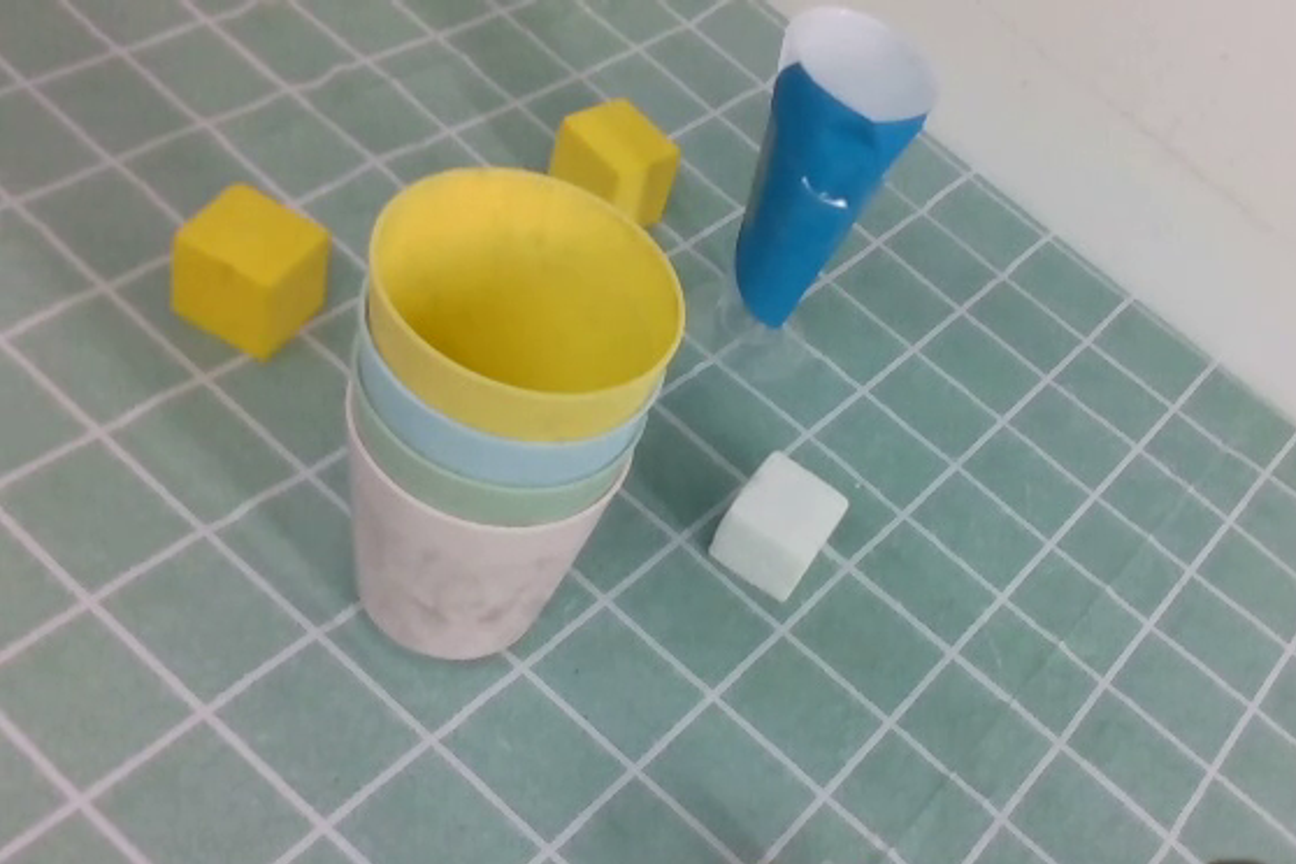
[request] in this photo, which way does the white foam cube at (783, 512) have to slide to end up at the pale pink cup at (449, 586): right or left?
[A] right
[B] left
[reply] B
[request] Is the width of the white foam cube at (783, 512) greater than 7 centimeters?
[A] No
[B] Yes
[reply] A
[request] In image coordinates, is the white foam cube at (783, 512) located right or left of the light blue cup at (491, 458)?
[A] left
[B] right
[reply] B
